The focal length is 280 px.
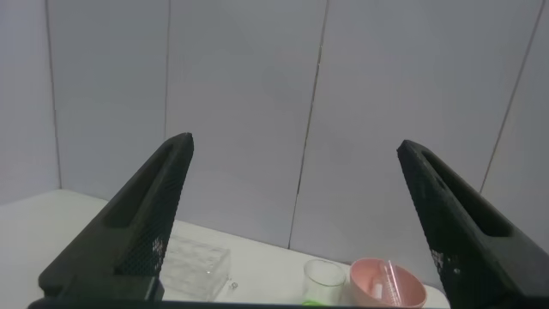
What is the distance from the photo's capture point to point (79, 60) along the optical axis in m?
0.805

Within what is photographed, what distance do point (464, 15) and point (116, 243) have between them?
0.714m

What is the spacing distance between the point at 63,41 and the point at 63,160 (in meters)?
0.368

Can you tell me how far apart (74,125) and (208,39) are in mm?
526

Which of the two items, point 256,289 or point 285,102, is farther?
point 285,102

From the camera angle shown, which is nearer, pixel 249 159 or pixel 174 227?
pixel 249 159

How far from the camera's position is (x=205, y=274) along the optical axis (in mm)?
574

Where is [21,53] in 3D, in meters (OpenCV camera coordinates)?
(-0.682, -0.283, 0.750)

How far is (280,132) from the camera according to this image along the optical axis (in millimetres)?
699

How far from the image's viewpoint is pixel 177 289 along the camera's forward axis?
56.9cm

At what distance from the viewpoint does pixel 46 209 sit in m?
0.806

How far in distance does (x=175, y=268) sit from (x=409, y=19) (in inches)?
28.40

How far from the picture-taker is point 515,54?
548 mm

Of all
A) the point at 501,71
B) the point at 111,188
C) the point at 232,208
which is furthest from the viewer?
the point at 111,188

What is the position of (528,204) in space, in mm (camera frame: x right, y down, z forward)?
(552, 101, 594)

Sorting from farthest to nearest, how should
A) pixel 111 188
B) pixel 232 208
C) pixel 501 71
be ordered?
pixel 111 188 → pixel 232 208 → pixel 501 71

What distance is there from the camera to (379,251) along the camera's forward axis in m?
0.701

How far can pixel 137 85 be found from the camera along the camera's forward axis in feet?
2.536

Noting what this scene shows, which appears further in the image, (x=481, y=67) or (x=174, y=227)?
(x=174, y=227)

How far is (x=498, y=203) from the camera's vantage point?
611 mm

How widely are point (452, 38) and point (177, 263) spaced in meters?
0.747

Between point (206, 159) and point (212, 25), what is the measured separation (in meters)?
0.342

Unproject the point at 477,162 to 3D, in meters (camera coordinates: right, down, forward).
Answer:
(0.450, 0.011, 0.607)
